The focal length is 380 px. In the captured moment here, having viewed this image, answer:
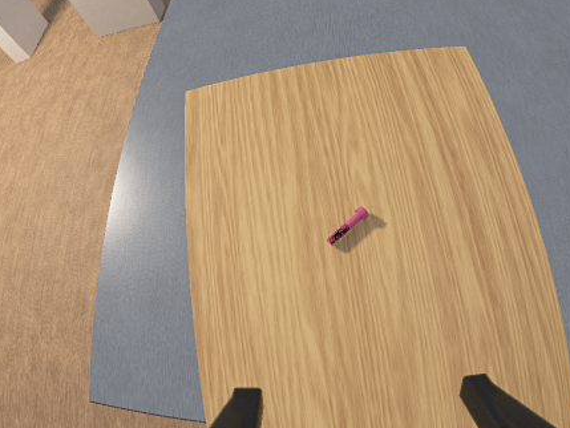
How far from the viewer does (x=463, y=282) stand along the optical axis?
30.5 centimetres

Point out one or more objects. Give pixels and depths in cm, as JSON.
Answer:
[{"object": "bolt", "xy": [348, 225], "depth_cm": 32.9}]

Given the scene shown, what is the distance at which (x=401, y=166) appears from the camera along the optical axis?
35.2cm

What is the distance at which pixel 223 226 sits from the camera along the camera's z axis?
0.359 meters

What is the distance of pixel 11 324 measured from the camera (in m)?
1.096

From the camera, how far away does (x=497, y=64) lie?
380 millimetres

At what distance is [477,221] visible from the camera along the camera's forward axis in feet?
1.053

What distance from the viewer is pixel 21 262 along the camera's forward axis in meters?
1.173

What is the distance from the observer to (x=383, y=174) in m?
0.352

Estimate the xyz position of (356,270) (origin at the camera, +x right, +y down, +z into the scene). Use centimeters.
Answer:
(6.2, 4.9, 32.4)

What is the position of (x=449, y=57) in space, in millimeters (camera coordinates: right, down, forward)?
(187, -185, 390)
